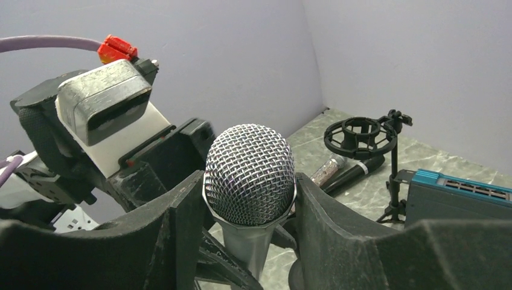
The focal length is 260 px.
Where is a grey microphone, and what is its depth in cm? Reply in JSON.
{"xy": [249, 187], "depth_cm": 11.0}
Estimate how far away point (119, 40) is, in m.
0.161
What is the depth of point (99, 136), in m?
0.150
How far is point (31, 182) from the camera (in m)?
0.260
